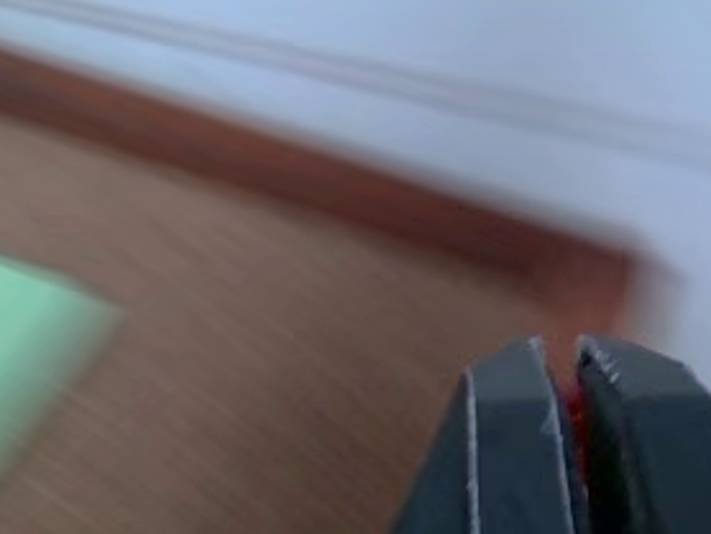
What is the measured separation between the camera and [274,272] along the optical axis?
20.6 cm

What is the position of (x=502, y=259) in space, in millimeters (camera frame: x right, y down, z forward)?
(30, -1, 203)

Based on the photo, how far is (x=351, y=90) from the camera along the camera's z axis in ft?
0.801

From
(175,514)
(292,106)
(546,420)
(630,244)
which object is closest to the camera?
(546,420)

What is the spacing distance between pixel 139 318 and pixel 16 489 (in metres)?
0.040

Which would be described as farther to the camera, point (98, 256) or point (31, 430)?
point (98, 256)

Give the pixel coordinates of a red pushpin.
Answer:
(576, 407)

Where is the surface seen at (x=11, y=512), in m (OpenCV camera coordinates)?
(-0.059, 0.043, 0.178)

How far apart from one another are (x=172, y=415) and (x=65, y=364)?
0.081 feet

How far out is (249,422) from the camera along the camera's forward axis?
18.4 centimetres

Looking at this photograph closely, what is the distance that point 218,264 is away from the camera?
0.208 m

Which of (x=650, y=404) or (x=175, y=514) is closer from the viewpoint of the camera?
(x=650, y=404)

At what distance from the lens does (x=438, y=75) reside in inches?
9.69

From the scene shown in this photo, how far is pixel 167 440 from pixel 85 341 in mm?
29

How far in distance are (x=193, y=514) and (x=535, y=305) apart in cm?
7.5

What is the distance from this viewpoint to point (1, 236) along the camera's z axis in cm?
21.8

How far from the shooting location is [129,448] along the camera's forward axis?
0.184 metres

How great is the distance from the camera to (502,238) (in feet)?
0.678
